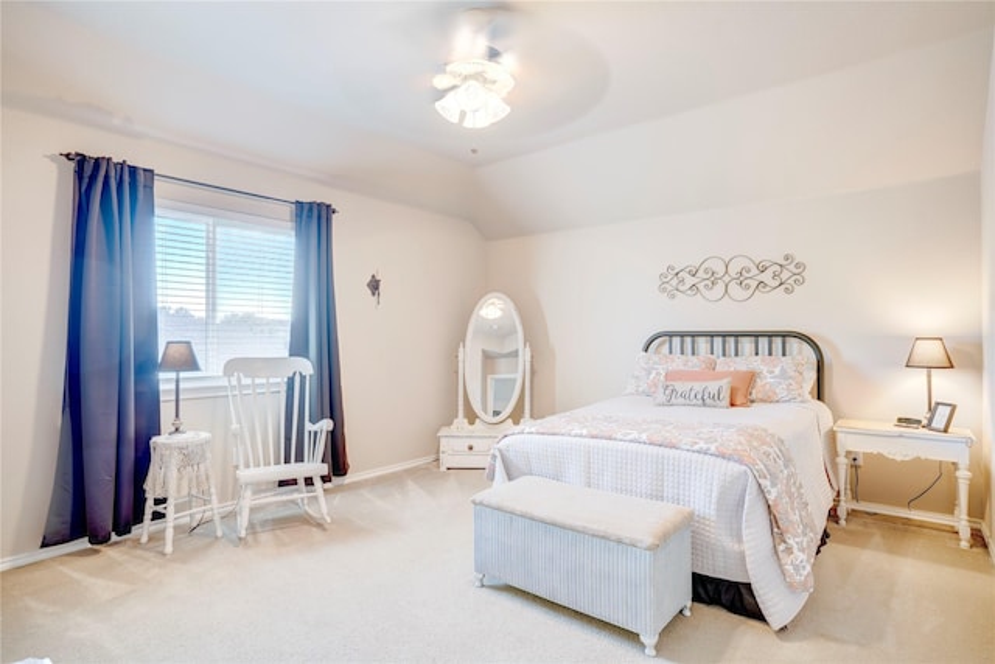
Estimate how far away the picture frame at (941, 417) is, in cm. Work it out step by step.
Opposite edges: (945, 401), (935, 431)
Actual size ≈ 18.0 cm
Size in pixels = √((945 - 935)² + (431 - 401)²) = 32 px
Focal length ≈ 520 px
Distance from the camera = focal length × actual size / size in pixels = 520 × 18.0 / 32 = 292.5 cm
